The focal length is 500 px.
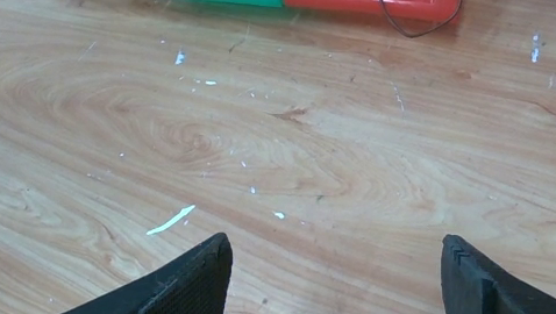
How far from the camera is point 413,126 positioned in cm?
29.3

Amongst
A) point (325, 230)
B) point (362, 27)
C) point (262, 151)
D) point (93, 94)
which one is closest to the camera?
point (325, 230)

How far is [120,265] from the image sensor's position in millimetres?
318

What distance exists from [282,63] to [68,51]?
200 millimetres

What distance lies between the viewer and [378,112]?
1.008ft

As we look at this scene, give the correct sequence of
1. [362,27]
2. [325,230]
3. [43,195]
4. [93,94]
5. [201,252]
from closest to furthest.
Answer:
[201,252], [325,230], [362,27], [43,195], [93,94]

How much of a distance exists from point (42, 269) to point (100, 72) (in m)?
0.16

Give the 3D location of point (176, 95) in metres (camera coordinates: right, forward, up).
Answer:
(-0.071, 0.378, 0.043)

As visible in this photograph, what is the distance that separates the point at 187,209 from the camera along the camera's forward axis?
12.67 inches

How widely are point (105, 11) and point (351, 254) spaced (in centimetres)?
32.3

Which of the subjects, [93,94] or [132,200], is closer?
[132,200]

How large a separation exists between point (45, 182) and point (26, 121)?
0.227 feet

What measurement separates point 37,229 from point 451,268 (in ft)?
1.01

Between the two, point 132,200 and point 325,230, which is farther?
point 132,200

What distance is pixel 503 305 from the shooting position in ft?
0.28

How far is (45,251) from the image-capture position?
1.136 feet

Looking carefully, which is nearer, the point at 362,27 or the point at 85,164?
the point at 362,27

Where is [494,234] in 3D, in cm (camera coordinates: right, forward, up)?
(11.2, 24.2, -4.0)

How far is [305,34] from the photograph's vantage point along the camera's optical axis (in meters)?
0.36

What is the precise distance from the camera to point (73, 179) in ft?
1.22

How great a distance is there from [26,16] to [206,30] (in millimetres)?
199

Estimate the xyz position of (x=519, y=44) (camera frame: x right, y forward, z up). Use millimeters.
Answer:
(150, 295, 70)

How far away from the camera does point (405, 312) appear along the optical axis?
9.44 inches
